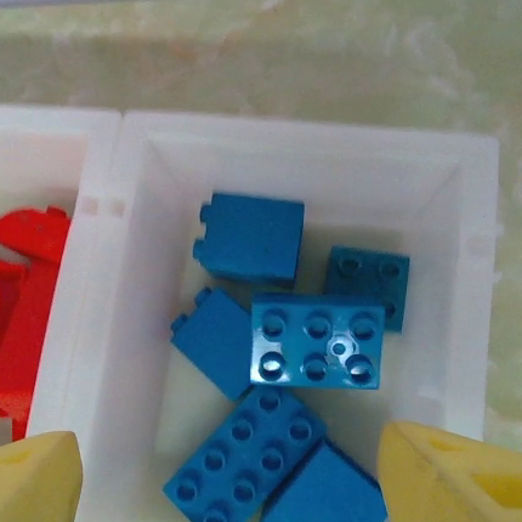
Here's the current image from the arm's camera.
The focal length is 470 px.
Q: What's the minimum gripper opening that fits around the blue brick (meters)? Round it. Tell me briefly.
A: roughly 0.03 m
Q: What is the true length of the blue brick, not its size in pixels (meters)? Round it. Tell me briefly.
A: About 0.05 m, I think.
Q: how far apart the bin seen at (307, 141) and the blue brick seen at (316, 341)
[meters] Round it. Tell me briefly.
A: Best guess: 0.07 m.
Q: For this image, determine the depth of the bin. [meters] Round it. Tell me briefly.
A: Roughly 0.15 m from the viewpoint.
